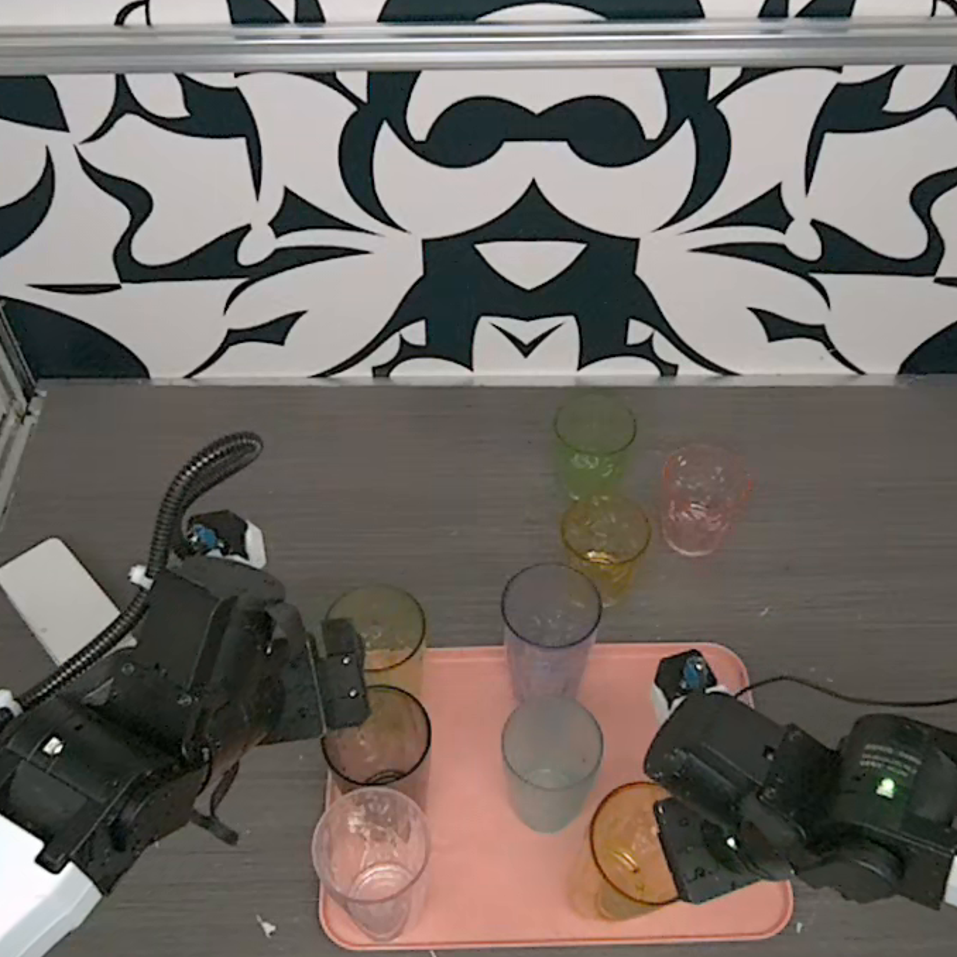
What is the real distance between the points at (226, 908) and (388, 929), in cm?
13.8
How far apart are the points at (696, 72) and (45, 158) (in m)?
0.64
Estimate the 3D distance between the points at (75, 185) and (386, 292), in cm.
33.5
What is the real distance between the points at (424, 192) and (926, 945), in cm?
81.9
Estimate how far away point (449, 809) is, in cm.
92.2
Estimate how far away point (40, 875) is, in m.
0.46
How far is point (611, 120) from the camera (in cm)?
104.4
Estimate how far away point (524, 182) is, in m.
1.10
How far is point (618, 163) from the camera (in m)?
1.08
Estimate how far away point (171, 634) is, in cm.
53.6
